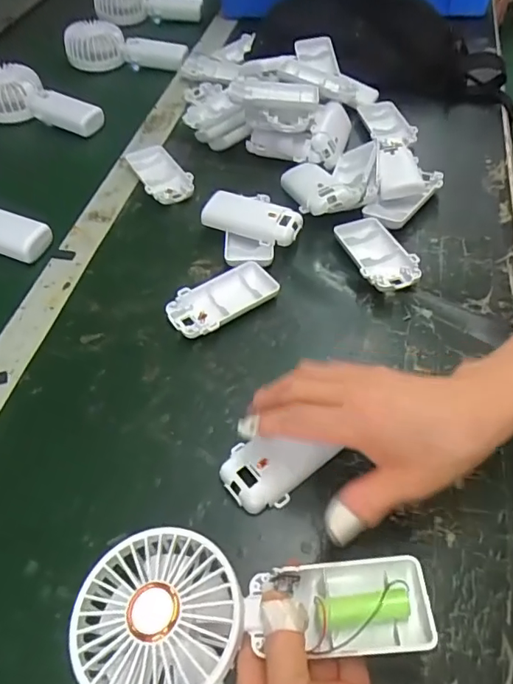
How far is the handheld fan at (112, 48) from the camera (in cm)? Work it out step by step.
Edges: (64, 47), (187, 47)
Actual span ≈ 18.6 cm
Span in the image = 187 - 64 = 123 px
Focal length ≈ 500 px
Distance from the camera = focal length · actual span / span in the image = 500 · 18.6 / 123 = 75.6 cm
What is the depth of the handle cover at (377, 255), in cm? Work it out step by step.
Edges: (343, 224), (410, 286)
Actual span ≈ 8.3 cm
Span in the image = √((410 - 343)² + (286 - 224)²) = 91 px
Distance from the camera = focal length · actual span / span in the image = 500 · 8.3 / 91 = 45.6 cm
